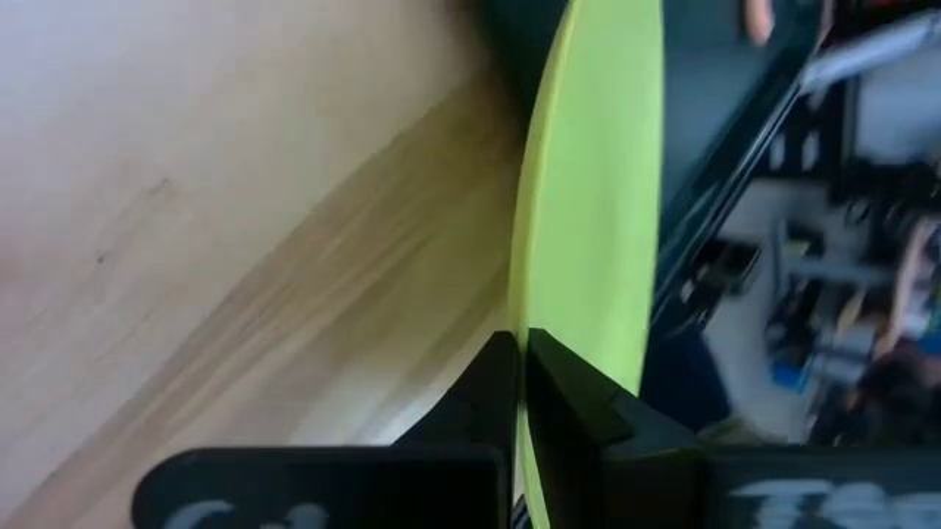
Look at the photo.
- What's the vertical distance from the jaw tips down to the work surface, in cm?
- About 11.1cm.
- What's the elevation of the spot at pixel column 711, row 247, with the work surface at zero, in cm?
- About 1.8cm.
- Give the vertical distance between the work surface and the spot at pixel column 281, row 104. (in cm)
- About 0.0cm.
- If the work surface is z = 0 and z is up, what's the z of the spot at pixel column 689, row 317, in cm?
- About 2.7cm.
